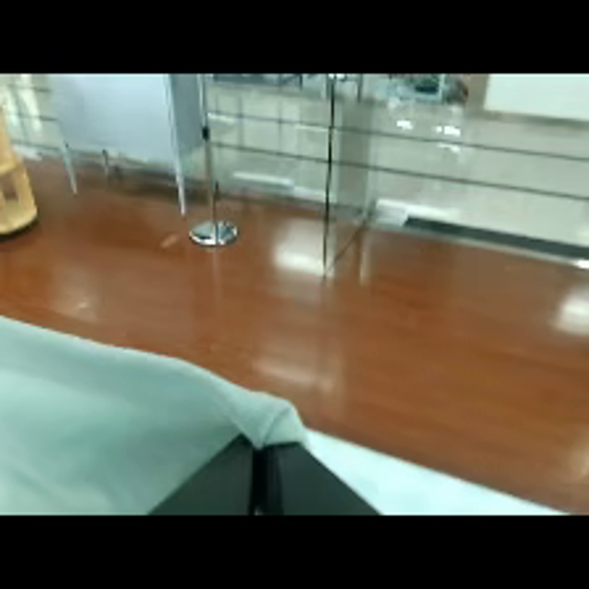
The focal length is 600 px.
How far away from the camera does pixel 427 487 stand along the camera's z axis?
0.903 meters

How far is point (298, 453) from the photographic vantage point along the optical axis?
16.9 centimetres

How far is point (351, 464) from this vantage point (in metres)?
0.944

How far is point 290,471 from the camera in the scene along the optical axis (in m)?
0.156

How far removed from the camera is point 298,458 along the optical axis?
0.541 ft

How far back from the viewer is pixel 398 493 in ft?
2.943

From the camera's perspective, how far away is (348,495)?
14.1 cm

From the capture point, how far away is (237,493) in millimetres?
142

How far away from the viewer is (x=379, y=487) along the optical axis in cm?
90.5
